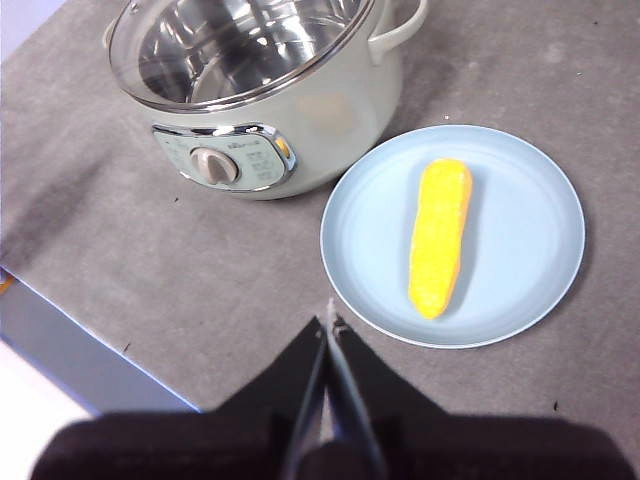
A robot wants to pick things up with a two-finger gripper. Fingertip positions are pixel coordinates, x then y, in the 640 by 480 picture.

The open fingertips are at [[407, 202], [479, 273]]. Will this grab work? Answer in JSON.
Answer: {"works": true}

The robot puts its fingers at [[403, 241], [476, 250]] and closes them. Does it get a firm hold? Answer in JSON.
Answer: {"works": true}

